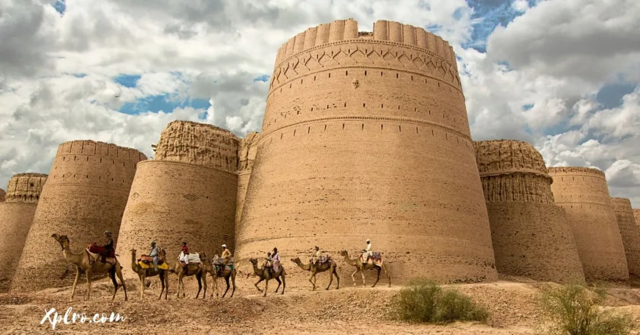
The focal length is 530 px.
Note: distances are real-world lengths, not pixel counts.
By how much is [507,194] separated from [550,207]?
1.97 m

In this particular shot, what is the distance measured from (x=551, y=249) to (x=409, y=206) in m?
9.15

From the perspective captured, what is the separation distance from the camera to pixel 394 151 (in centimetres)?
1563

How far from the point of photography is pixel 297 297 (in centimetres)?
1225

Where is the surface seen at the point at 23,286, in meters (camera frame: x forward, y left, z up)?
(21.30, 12.02, -4.83)

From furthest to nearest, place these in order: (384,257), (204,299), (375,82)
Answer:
1. (375,82)
2. (384,257)
3. (204,299)

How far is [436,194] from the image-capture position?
15.4 m

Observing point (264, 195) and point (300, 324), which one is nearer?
point (300, 324)

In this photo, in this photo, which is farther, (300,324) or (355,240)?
(355,240)

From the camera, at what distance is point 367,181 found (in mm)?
15172

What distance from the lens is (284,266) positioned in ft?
48.8

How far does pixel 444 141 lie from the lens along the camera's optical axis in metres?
16.6

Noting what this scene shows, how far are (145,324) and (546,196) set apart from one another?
18.2m

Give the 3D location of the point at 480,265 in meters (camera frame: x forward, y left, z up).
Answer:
(15.69, -4.80, -2.92)

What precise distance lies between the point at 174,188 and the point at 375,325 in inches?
446

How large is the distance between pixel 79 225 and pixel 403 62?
15091 mm

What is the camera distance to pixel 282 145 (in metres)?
16.9

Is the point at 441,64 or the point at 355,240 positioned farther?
the point at 441,64

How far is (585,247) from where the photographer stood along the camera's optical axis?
26.5 meters

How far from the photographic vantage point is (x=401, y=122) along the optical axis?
16.2m

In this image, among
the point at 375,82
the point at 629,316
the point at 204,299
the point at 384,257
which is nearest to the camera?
the point at 629,316

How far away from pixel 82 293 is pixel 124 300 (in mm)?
7400

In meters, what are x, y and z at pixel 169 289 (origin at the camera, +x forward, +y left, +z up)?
(16.33, 4.67, -3.80)
